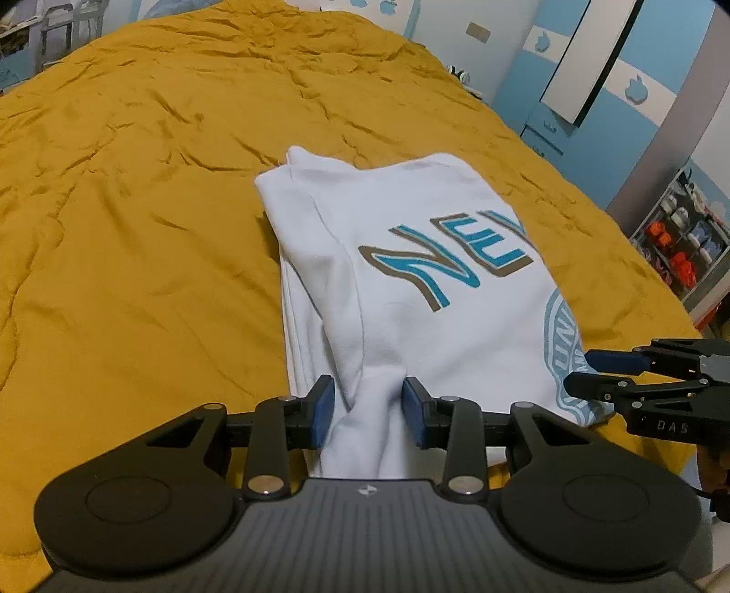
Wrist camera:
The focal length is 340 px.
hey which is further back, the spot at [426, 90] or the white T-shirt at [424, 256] It would be the spot at [426, 90].
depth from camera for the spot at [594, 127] 125.0 centimeters.
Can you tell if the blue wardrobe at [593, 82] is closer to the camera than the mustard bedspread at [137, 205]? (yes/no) No
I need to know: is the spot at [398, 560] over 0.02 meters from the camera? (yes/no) Yes
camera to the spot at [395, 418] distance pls 14.0 centimeters.
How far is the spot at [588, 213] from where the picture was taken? The depth is 56.9 centimeters.
